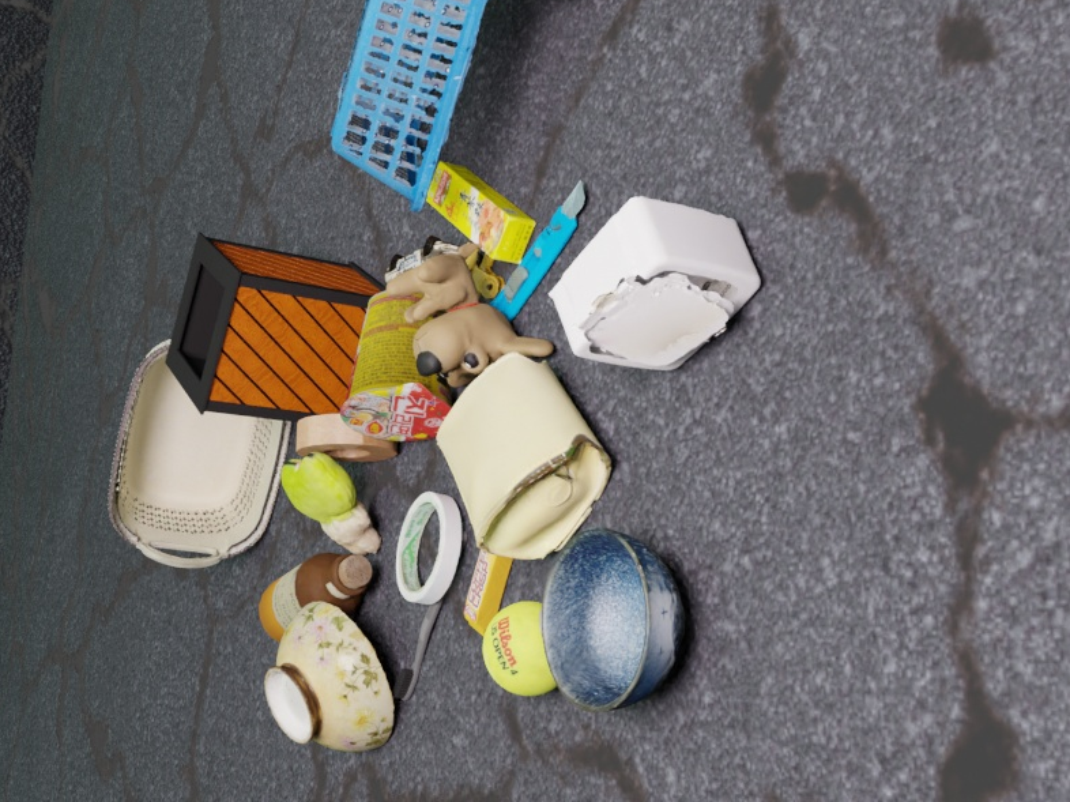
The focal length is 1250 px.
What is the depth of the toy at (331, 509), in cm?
117.2
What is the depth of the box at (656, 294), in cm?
79.3
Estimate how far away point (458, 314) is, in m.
0.954
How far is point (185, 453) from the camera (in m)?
1.338
